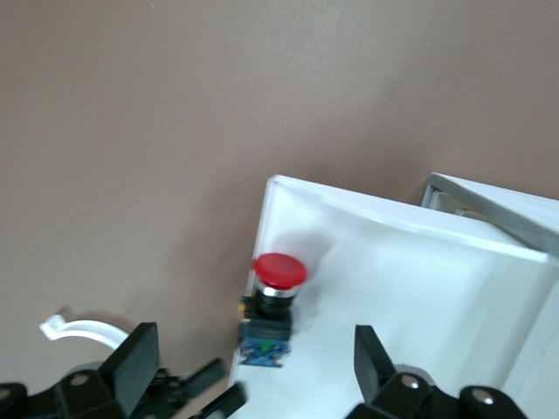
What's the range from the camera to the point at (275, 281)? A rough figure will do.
23 centimetres
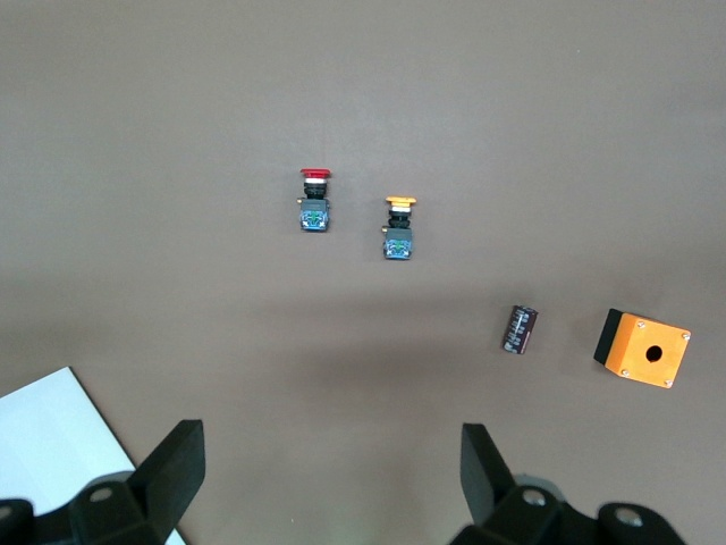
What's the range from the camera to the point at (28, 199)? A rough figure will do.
59 centimetres
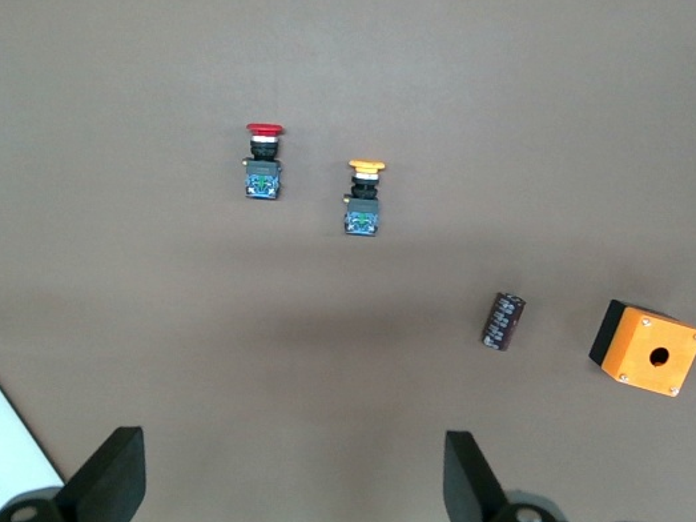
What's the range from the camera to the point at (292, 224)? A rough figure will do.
58 centimetres
